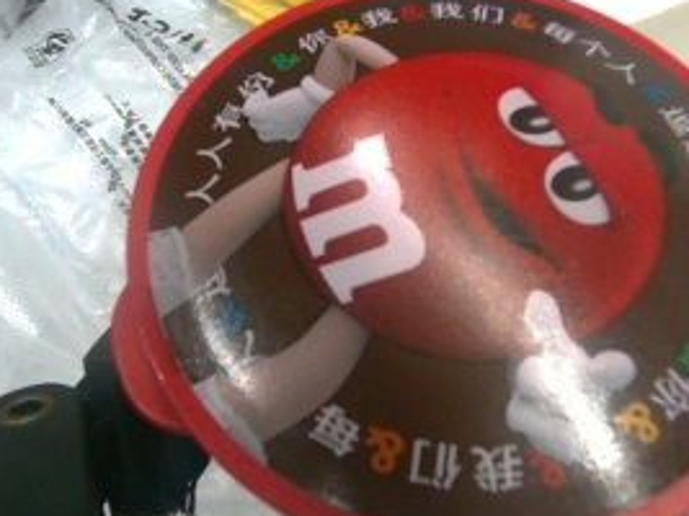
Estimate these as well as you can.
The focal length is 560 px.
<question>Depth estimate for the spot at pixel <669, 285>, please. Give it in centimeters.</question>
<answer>6.2 cm</answer>
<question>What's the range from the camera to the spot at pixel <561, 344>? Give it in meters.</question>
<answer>0.060 m</answer>
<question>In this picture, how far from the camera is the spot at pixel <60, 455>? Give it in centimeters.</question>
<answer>6.2 cm</answer>
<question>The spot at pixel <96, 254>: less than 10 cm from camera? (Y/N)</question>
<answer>N</answer>
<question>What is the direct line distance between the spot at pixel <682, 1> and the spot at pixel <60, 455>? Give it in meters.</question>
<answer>0.196 m</answer>
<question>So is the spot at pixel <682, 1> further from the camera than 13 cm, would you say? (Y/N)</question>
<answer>Y</answer>
